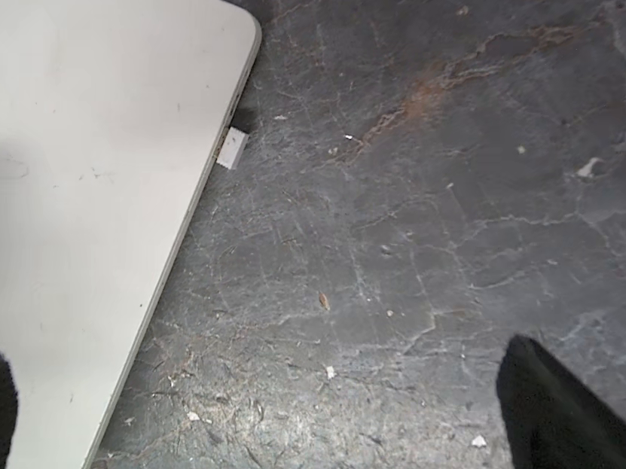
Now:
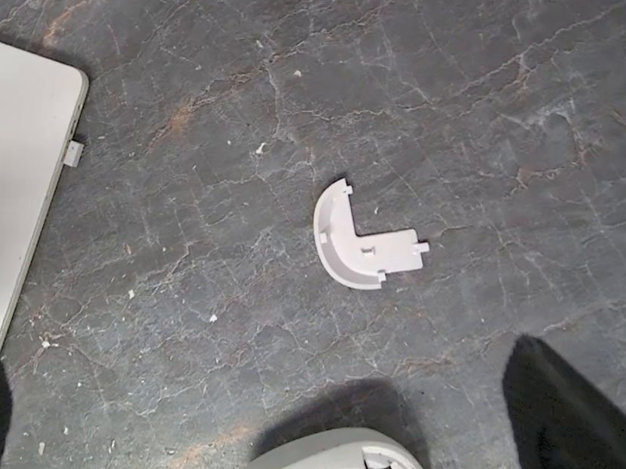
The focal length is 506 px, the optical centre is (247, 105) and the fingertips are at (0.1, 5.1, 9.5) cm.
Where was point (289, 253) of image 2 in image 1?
out of view
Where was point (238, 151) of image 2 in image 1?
[540, 168]
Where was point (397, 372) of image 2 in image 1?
out of view
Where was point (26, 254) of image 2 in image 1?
[162, 289]
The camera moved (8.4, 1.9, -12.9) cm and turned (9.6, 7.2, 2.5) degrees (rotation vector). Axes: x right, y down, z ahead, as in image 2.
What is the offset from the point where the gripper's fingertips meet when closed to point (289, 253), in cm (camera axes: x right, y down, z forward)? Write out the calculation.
Same point in image 1: out of view, so can't triangulate
Depth by eye: about 28.7 cm
Right of the camera: about 2.4 cm
Down from the camera: about 7.8 cm
From the fingertips = (right, down, depth) - fingertips = (2.4, 7.8, 28.7) - (0.1, 5.1, 9.5) = (2.3, 2.7, 19.2) cm
Between the fingers? no
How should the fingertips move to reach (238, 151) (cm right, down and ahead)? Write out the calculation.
Same point in image 1: (540, 168)
Lens distortion: small
With the camera's turn undone = (540, 168) rotated by (-9.6, -7.2, -2.5) degrees = (472, 239)
Parallax in x = 472 - 238 = 234 px
Pixels from centre = 472 - 247 = 225 px
Depth = (focal length * move right - pixels from centre * move ahead) / parallax = (506 * 8.4 - 225 * (-12.9)) / 234 = (4250.4 - (-2902.5)) / 234 = 7152.9 / 234 = 30.6 cm
Right of the camera: about -0.6 cm
Down from the camera: about 2.6 cm
From the fingertips = (right, down, depth) - fingertips = (-0.6, 2.6, 30.6) - (0.1, 5.1, 9.5) = (-0.7, -2.5, 21.1) cm
Between the fingers? no
